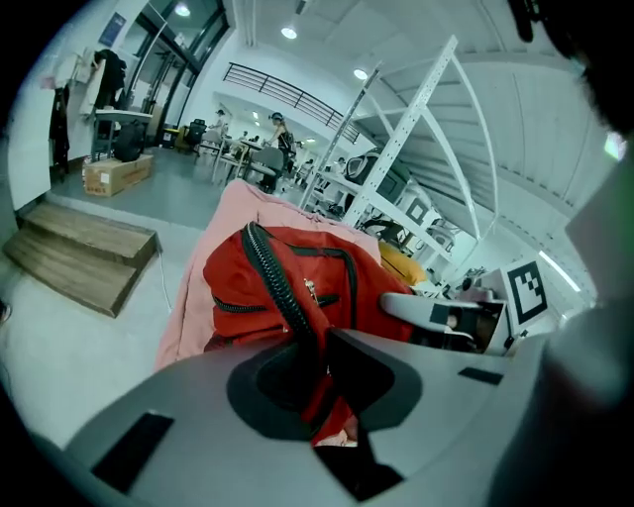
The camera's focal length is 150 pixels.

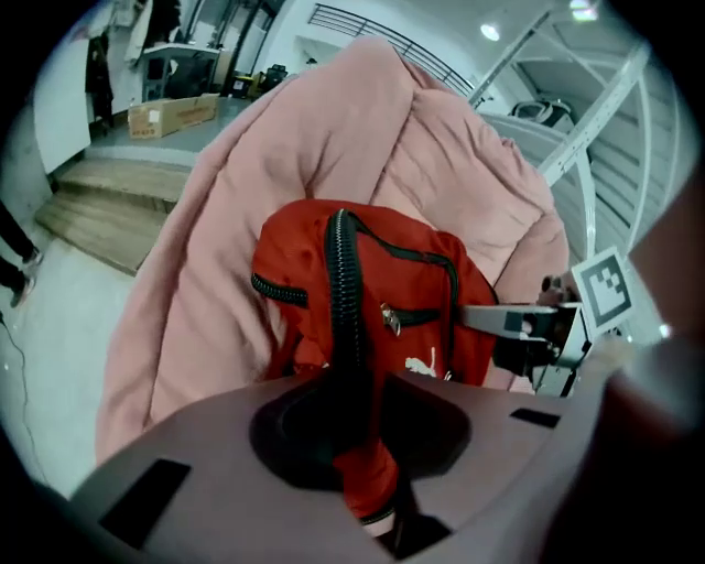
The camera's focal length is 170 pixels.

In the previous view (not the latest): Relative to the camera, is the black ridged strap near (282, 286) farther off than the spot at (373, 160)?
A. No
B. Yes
A.

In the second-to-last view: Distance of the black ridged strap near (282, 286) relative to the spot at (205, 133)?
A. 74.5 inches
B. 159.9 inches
B.

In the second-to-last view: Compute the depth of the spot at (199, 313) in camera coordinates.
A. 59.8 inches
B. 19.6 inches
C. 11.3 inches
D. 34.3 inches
C.

